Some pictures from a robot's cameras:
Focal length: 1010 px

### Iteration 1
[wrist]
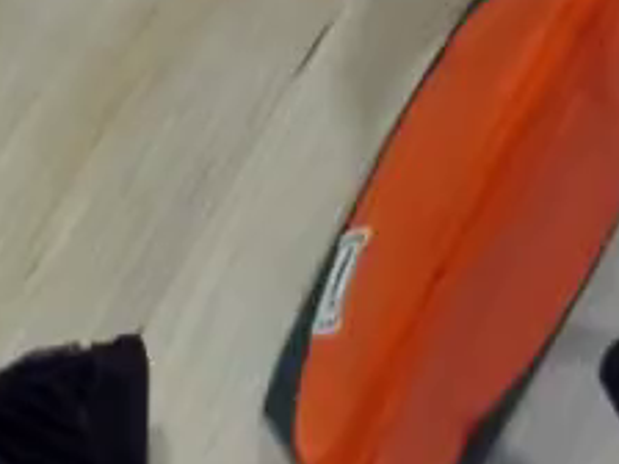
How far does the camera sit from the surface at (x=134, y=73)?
0.419m
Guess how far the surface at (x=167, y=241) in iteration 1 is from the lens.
0.394m
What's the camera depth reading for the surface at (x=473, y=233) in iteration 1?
0.302m

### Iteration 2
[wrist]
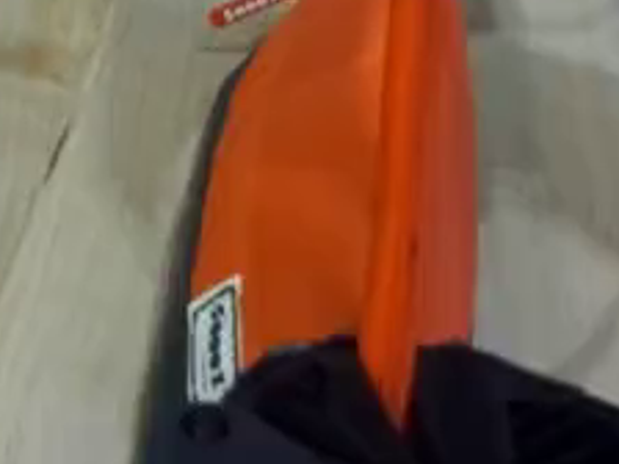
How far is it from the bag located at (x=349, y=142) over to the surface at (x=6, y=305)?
0.121m
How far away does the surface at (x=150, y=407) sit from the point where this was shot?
0.281m
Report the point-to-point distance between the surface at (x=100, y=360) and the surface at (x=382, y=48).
0.119m
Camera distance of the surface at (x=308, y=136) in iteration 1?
0.413m

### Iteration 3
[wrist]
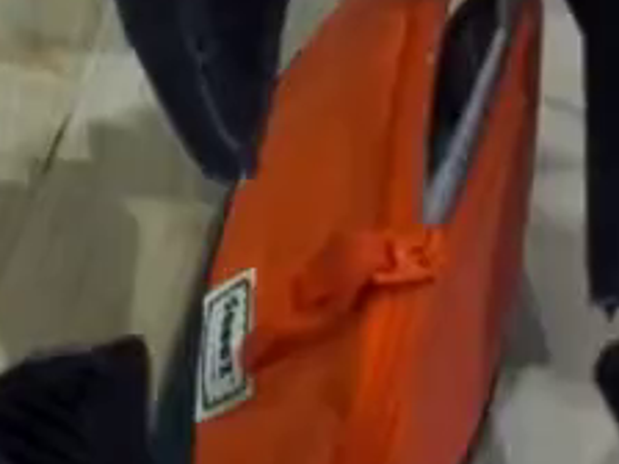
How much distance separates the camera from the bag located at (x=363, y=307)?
0.206m
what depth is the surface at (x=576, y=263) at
0.370m
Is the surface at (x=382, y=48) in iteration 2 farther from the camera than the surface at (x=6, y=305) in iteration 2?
no

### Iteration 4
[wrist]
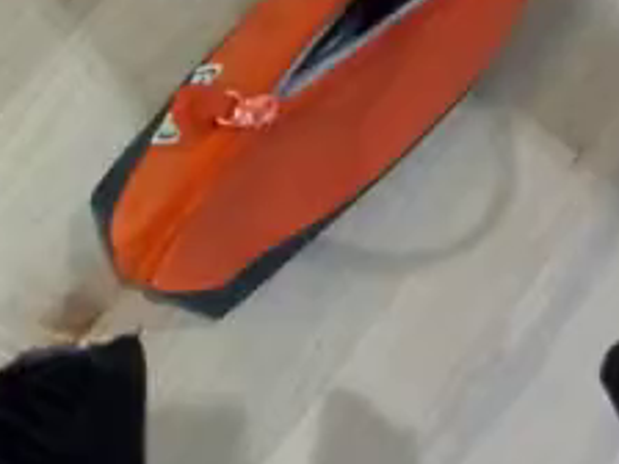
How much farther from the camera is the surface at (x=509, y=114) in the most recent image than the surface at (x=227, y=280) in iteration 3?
0.224m
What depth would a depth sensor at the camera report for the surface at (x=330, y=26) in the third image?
0.288m
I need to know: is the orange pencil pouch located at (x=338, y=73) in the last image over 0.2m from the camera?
yes
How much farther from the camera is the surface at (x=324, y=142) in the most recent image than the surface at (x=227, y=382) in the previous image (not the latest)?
0.135m
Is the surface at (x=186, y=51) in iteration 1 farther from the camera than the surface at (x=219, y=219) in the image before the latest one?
yes
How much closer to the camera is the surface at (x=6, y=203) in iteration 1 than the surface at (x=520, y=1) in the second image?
0.083m
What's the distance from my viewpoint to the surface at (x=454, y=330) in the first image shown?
0.300m
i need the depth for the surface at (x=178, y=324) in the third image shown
0.301m
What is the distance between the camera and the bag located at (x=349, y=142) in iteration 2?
0.231m
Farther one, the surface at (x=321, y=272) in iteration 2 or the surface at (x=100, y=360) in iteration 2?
the surface at (x=100, y=360) in iteration 2
